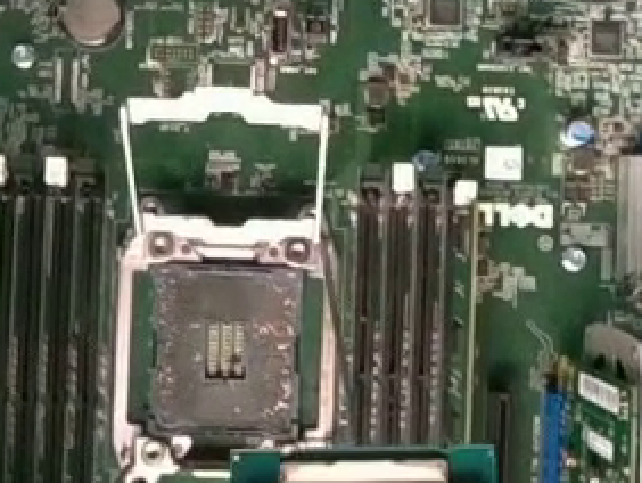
Estimate the distance that separates the open socket located at (219, 351) and the spot at pixel (306, 224). I need it in millimetres. Don't guess: give 'skip' if it isn't shown.

54 millimeters.

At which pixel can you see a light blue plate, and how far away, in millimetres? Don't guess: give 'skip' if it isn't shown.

skip

What distance separates the spot at pixel (458, 33) from the camera? I need it in millimetres.

316 millimeters.

How far away does the spot at pixel (376, 379) sit from the point where this was shot? I need it in millimetres.

316 millimeters.

